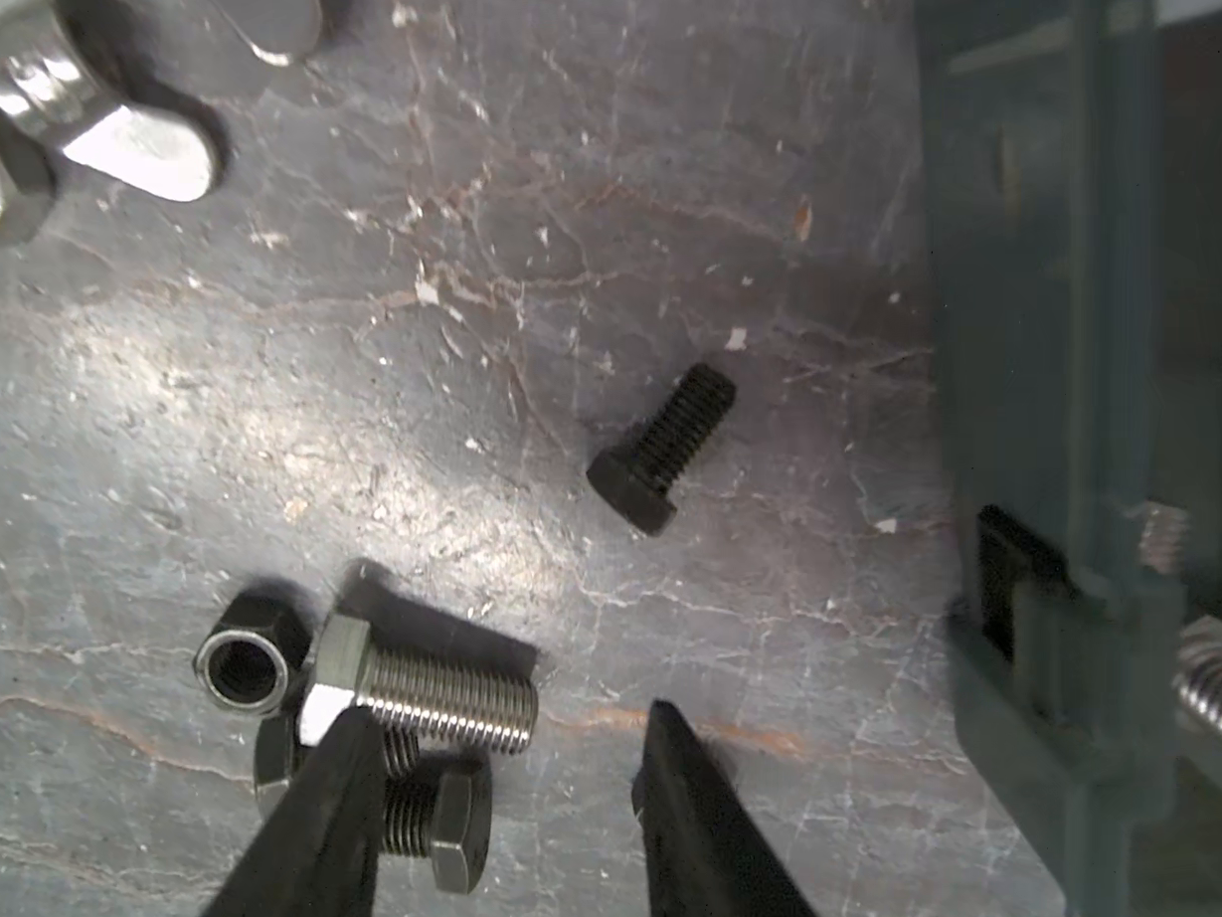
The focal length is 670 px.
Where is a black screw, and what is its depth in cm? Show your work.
Location: (663, 454)
Edges: (613, 508), (736, 385)
Size in pixels = sqrt((736 - 613)**2 + (508 - 385)**2) = 174 px
Real size ~ 3.3 cm
Depth = focal length * real size / size in pixels = 670 * 3.3 / 174 = 12.7 cm
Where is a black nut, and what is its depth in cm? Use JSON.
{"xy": [246, 659], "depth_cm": 14.9}
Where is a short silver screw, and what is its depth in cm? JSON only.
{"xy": [442, 689], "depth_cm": 14.3}
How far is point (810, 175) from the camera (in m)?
0.130
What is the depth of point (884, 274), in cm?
13.4
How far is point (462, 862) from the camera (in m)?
0.143
